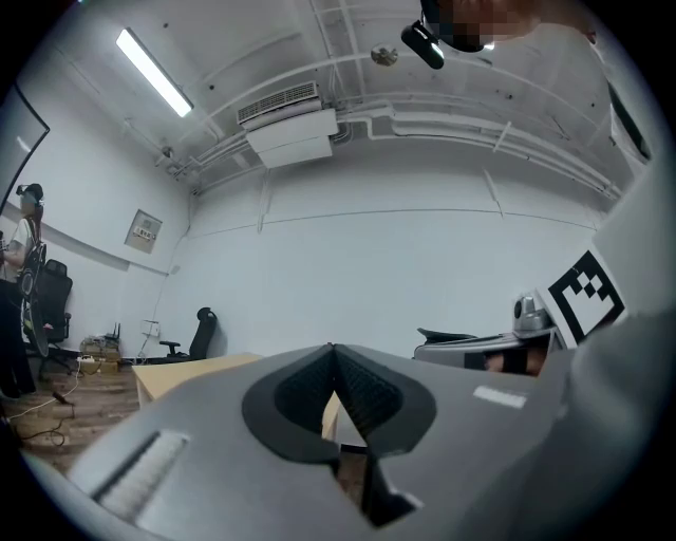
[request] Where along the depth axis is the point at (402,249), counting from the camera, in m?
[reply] 1.319 metres
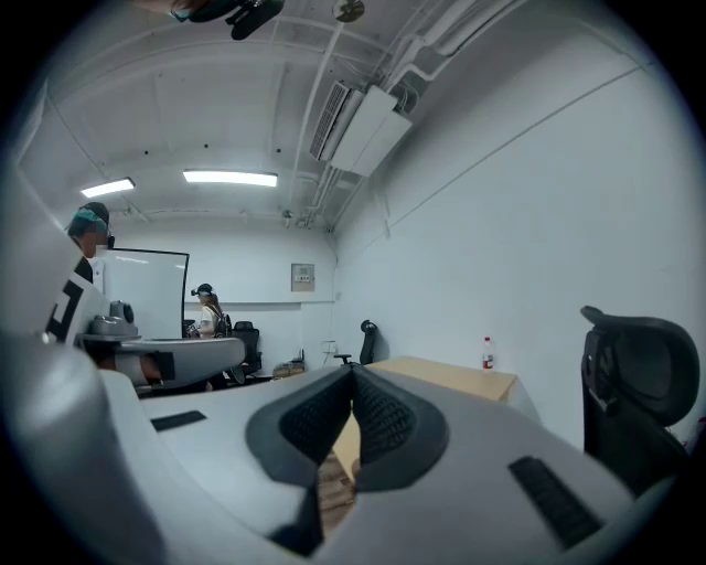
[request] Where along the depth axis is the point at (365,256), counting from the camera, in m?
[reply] 2.430 metres
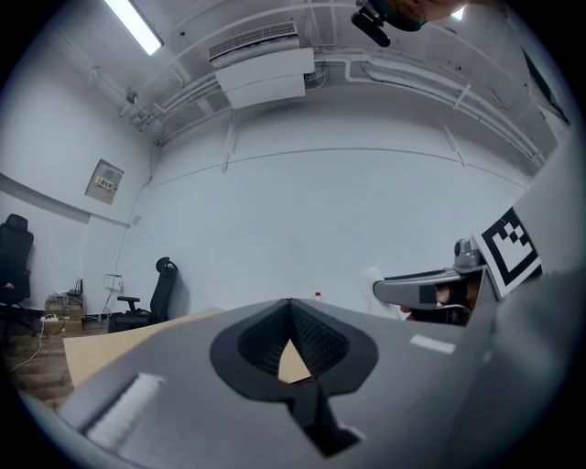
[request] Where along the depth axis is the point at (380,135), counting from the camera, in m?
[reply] 1.097 metres
